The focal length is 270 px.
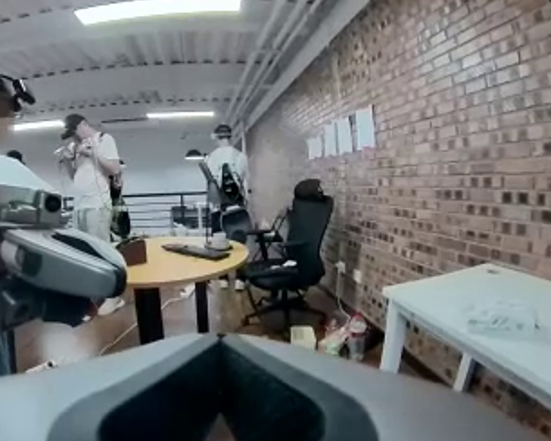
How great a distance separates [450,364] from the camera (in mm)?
1250

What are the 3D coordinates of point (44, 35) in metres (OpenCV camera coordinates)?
(-2.181, -1.829, 1.723)

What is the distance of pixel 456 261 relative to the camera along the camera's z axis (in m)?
1.259

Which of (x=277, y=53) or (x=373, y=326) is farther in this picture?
(x=277, y=53)

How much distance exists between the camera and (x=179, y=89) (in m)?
3.803

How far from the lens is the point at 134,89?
138.38 inches

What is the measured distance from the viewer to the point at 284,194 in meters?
3.819

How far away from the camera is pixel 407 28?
4.374ft

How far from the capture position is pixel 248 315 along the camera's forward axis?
6.804ft

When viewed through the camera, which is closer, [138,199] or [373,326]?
[373,326]

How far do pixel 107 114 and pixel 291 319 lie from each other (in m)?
4.273

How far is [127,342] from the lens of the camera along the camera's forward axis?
167.5 centimetres

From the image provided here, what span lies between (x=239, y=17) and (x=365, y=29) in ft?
4.181

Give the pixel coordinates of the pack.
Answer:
[503, 319]

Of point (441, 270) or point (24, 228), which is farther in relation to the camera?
point (441, 270)

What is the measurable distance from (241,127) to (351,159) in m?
3.539

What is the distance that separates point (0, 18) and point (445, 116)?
12.591 feet

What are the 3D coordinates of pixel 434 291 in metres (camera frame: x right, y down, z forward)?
(0.531, 0.236, 0.868)
